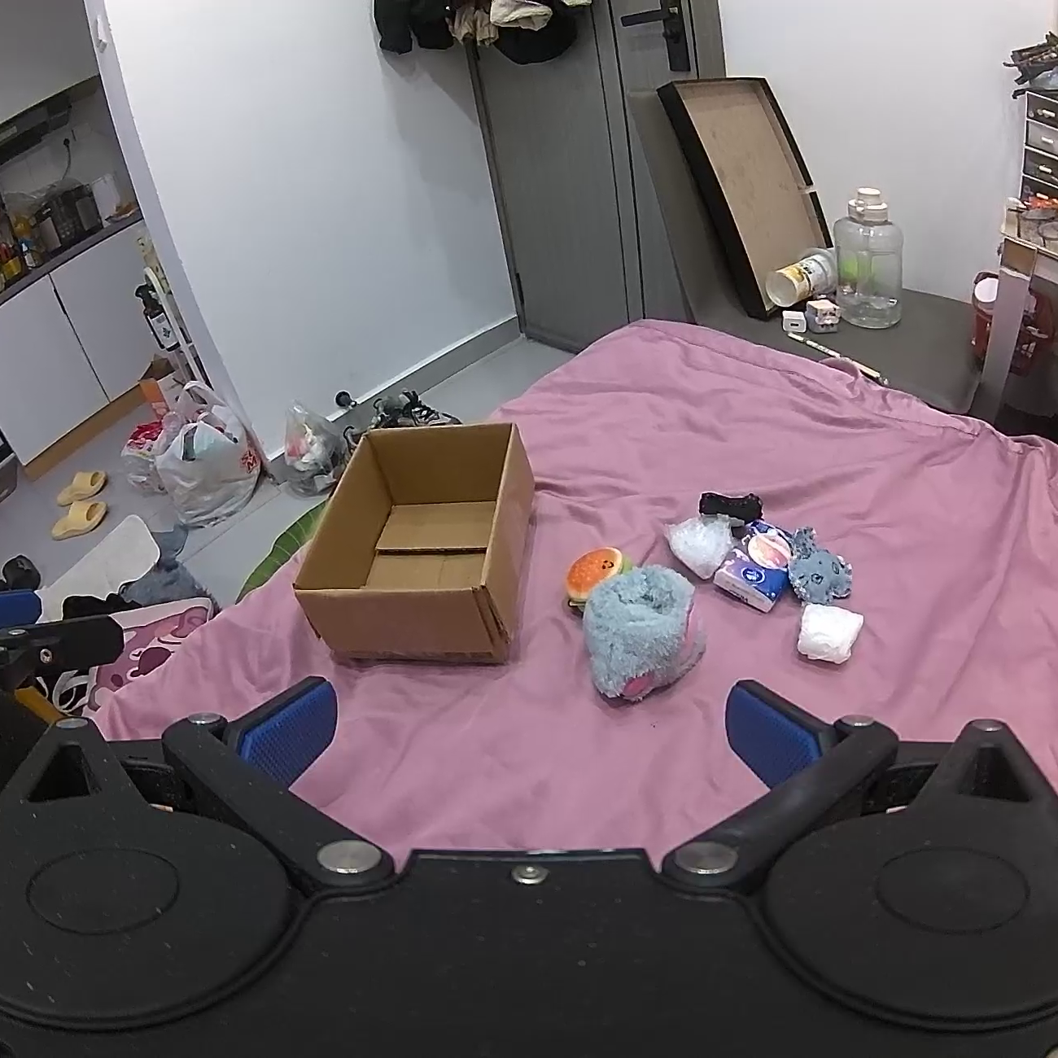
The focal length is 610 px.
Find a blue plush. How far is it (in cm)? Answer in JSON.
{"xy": [639, 631], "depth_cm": 40.9}
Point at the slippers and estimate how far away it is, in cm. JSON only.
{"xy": [81, 513], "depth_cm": 160.6}
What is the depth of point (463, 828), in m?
0.383
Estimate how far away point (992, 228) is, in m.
0.752
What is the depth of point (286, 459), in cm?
147.5
